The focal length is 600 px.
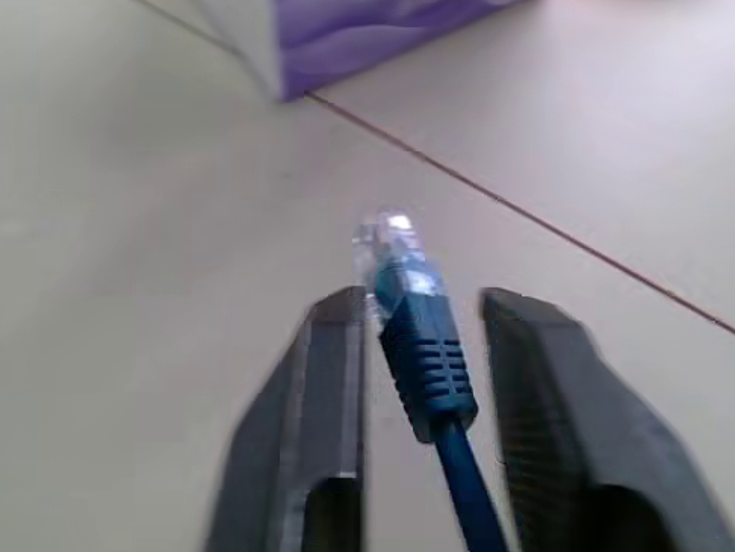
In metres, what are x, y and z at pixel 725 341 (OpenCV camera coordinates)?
(0.098, 0.018, 0.170)

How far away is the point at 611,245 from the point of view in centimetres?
18.5

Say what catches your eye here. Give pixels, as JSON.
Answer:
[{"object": "blue Ethernet cable", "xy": [425, 362]}]

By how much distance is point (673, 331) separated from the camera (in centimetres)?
17.0

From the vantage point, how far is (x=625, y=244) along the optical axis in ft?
0.609

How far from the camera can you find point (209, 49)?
0.732ft

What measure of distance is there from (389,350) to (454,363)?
1.1 centimetres

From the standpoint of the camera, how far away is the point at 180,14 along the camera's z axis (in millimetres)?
243

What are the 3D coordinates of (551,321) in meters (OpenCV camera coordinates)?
(0.025, 0.006, 0.083)

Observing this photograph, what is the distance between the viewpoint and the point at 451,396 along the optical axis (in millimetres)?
89

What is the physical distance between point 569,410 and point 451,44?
0.641 feet

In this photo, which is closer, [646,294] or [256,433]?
[256,433]

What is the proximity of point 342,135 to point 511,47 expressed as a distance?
0.268 ft

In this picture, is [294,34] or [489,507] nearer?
[489,507]

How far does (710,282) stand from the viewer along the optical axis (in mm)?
182

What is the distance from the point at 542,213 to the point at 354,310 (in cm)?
11.8

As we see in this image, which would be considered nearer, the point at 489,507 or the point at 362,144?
the point at 489,507

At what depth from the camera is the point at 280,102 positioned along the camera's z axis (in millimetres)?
210
